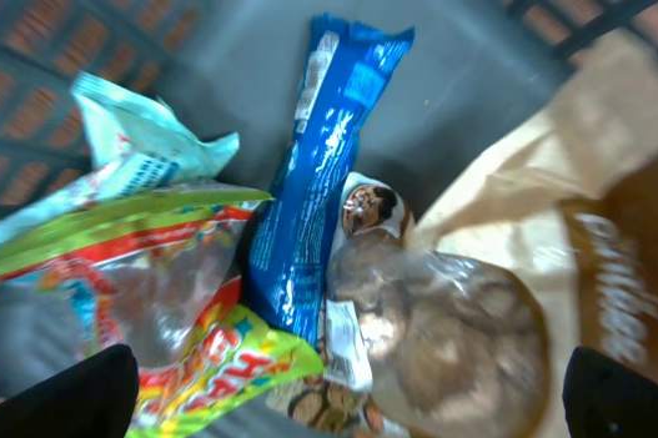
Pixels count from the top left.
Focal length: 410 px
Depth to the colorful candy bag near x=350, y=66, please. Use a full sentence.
The z-distance from the camera to the colorful candy bag near x=350, y=66 is 200 mm.
